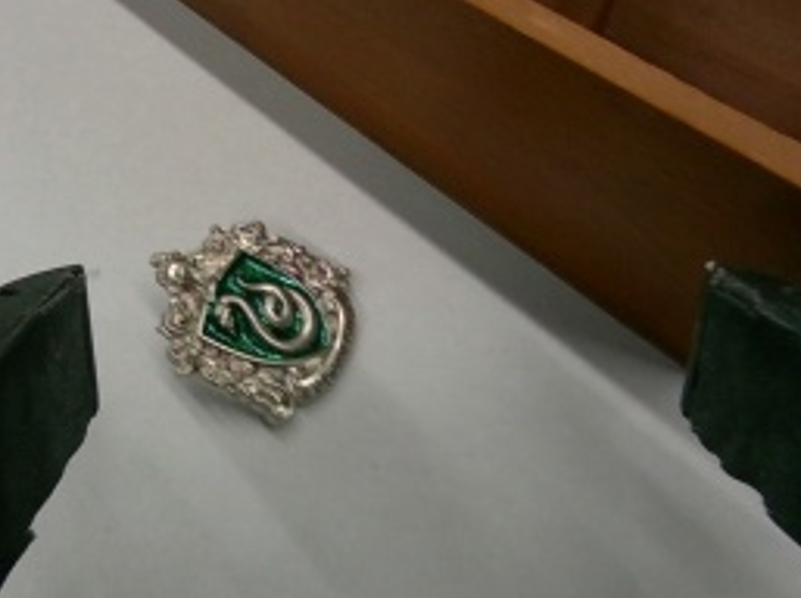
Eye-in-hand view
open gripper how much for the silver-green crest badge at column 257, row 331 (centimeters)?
around 3.8 centimeters
